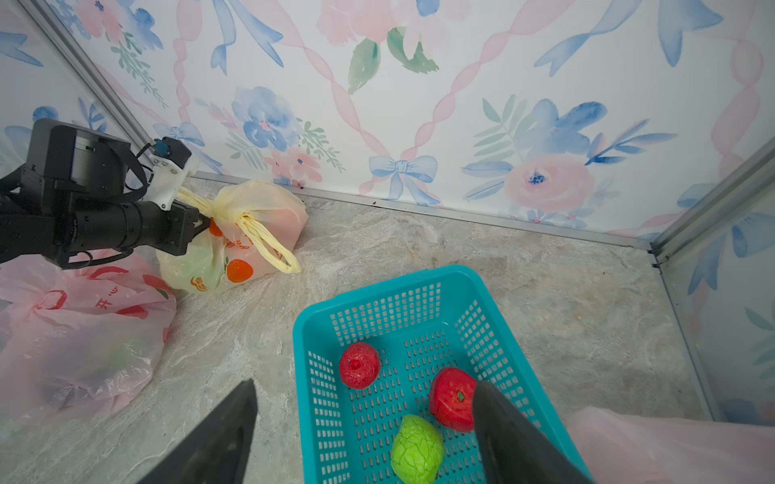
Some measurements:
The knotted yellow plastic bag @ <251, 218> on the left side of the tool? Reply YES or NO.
YES
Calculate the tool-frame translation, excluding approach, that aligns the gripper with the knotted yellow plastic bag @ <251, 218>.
209 millimetres to the left, then 86 millimetres down
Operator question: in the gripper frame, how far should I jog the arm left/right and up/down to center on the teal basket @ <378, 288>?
6 millimetres to the right, then 141 millimetres down
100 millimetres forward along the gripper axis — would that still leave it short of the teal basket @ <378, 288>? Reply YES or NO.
YES
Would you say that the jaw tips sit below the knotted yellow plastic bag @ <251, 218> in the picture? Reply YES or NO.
YES
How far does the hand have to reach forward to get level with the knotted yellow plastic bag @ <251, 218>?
370 millimetres
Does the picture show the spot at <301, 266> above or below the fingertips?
above
